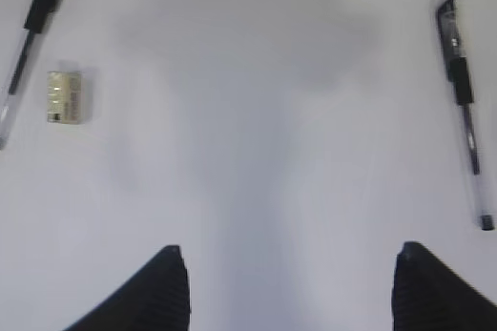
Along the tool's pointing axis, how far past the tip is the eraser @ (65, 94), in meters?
0.186 meters along the approach axis.

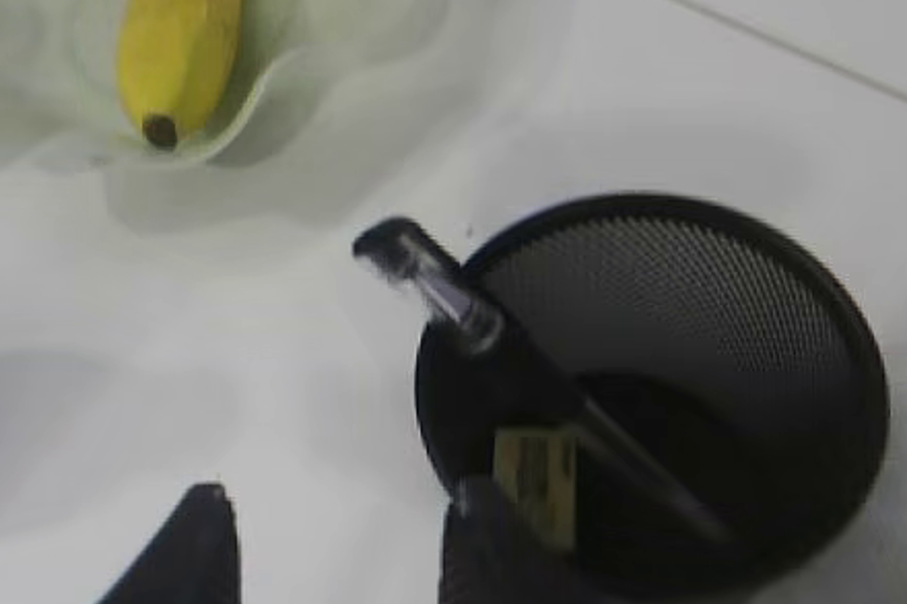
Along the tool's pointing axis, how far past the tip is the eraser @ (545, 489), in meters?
0.113 meters along the approach axis.

